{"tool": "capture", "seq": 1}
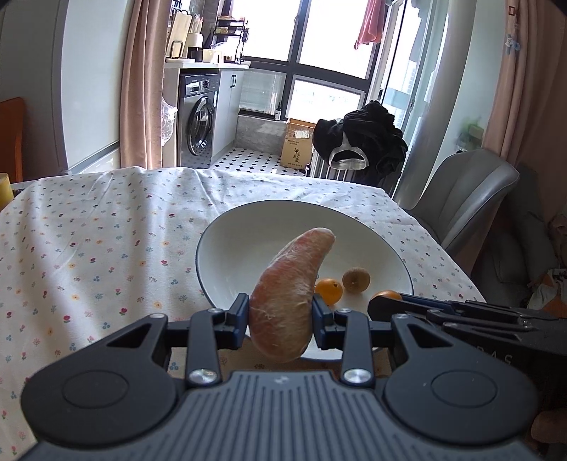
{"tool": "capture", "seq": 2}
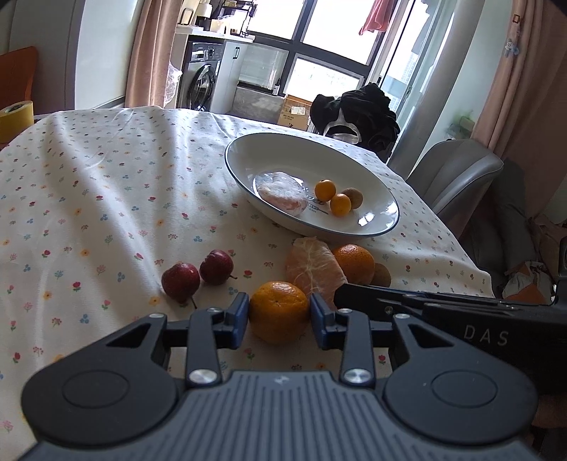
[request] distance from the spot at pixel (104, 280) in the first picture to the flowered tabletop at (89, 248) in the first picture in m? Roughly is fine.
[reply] 0.06
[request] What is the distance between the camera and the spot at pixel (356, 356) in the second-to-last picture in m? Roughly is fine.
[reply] 0.07
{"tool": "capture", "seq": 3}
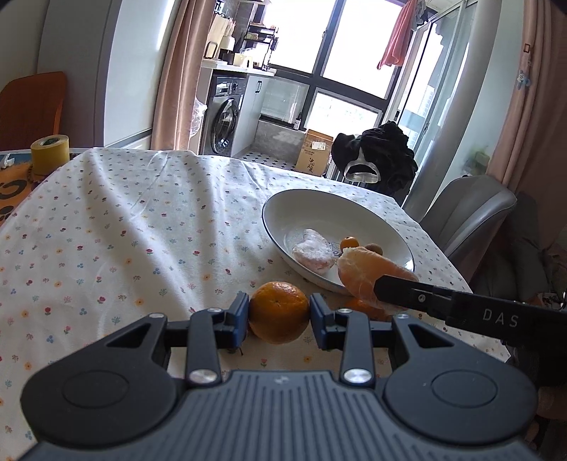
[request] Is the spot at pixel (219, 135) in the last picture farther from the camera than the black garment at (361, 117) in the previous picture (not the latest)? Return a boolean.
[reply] True
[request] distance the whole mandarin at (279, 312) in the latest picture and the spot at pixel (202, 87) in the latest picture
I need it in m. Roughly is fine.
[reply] 1.59
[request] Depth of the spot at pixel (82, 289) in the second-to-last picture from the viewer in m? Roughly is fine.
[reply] 0.14
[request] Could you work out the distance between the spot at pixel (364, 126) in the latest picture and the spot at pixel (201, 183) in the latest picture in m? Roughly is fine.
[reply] 2.68
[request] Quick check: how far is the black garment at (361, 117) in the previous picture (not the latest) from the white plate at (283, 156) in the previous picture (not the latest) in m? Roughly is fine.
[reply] 0.95
